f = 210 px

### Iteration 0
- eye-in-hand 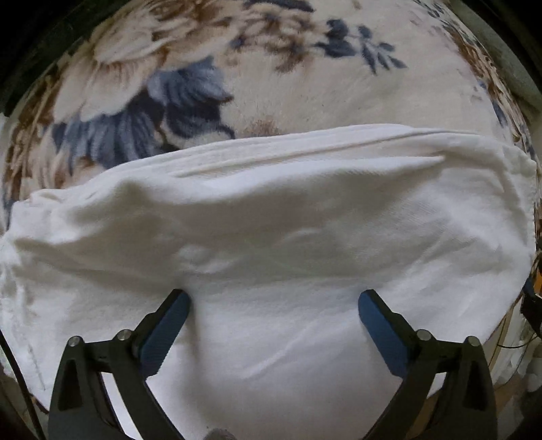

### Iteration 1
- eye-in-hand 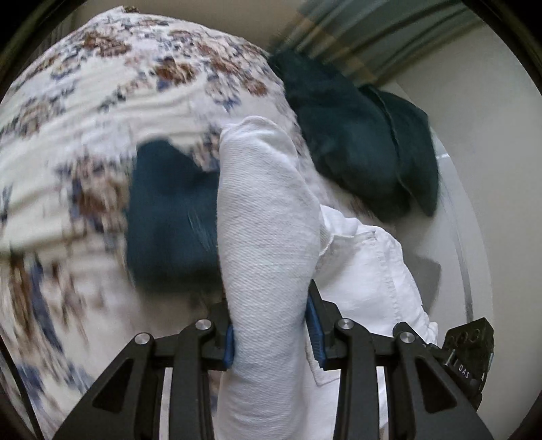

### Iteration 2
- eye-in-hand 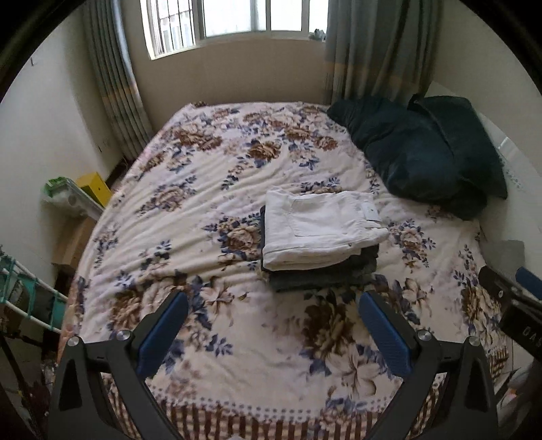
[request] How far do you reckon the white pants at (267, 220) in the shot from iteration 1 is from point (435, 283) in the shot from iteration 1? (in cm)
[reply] 104.0cm
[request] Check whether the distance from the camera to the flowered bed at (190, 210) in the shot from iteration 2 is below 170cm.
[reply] yes
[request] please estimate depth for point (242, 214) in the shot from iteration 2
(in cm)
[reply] 67.7cm
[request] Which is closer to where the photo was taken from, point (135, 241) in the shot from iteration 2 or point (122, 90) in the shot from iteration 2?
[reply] point (135, 241) in the shot from iteration 2
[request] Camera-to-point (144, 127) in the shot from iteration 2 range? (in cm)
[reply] 150.6cm
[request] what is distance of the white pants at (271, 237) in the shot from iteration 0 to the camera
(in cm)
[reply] 9.7cm
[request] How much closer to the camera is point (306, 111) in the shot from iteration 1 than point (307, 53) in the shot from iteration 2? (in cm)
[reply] 42.7cm
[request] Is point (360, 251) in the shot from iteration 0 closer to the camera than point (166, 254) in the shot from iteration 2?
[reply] yes
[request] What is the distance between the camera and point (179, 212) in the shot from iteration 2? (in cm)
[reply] 69.0cm
